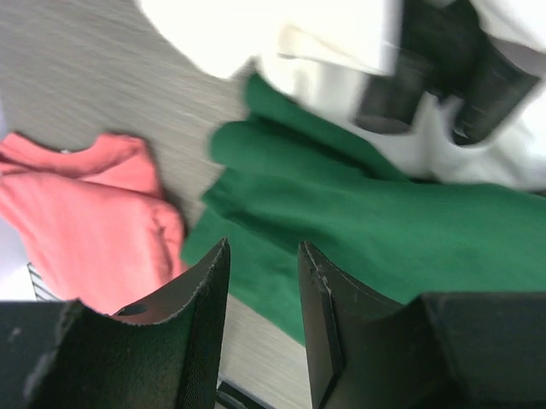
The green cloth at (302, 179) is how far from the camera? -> That's 182mm.
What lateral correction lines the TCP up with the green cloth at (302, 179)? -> 19mm to the right or so.
